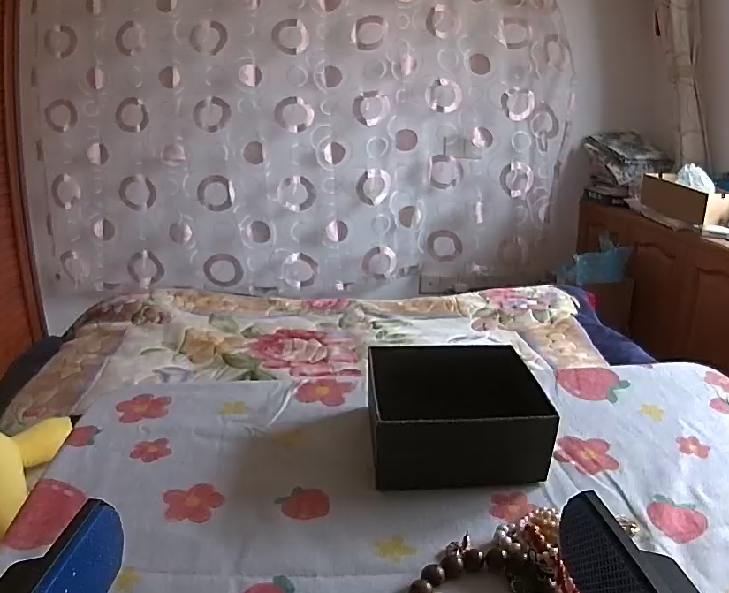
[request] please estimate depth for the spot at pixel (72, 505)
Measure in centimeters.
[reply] 32.7 cm.
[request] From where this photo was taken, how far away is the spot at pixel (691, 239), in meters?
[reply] 1.634 m.
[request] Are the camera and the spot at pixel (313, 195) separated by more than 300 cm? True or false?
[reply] False.
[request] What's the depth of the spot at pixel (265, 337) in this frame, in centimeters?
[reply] 131.6 cm.
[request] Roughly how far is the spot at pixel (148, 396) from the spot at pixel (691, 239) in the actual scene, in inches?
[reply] 70.4 in.
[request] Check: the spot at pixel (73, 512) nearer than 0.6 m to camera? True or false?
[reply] True.
